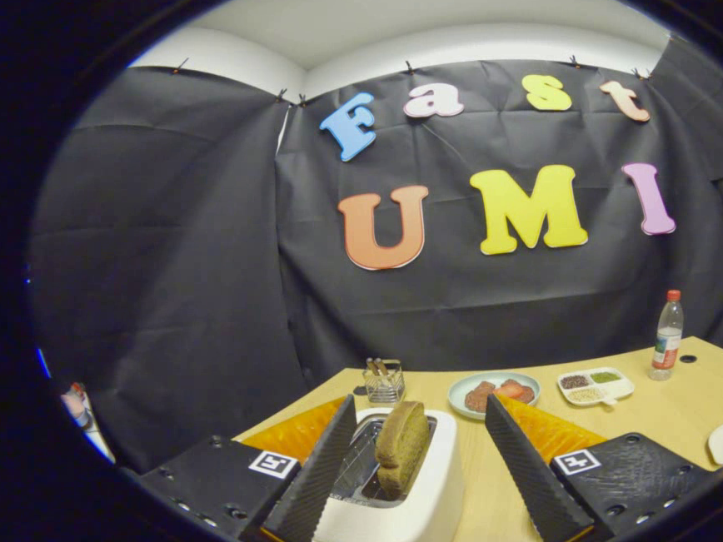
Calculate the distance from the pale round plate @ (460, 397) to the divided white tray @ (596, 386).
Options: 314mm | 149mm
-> 314mm
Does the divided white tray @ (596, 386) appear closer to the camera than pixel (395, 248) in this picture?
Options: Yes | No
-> Yes
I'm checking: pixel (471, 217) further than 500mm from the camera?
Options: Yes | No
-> Yes
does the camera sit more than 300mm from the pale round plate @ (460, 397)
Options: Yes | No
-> Yes
